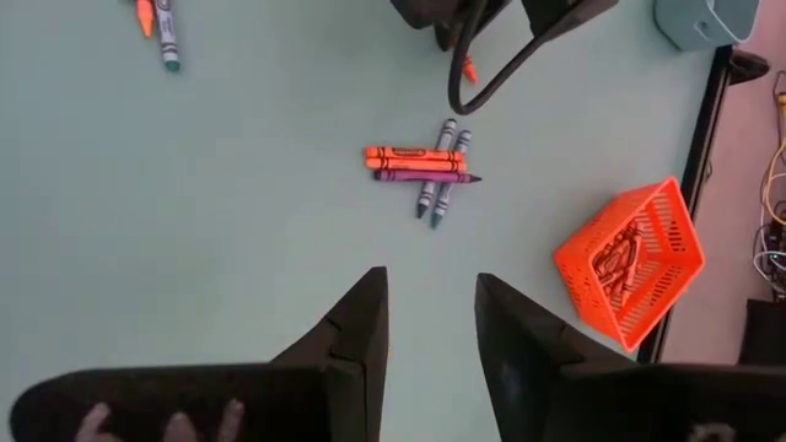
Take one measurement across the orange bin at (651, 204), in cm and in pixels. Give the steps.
True size ≈ 15.2 cm
Edge pixels: (579, 314), (688, 213)
Size in the image = sqrt((688 - 579)^2 + (314 - 213)^2) = 149 px
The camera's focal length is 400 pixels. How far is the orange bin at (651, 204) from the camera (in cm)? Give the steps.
Distance = focal length * true size / size in the image = 400 * 15.2 / 149 = 40.8 cm
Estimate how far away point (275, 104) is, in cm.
28.5
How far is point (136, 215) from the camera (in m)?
0.252
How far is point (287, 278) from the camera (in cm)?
29.4
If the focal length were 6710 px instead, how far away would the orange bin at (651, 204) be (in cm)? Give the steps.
Distance = focal length * true size / size in the image = 6710 * 15.2 / 149 = 684.5 cm
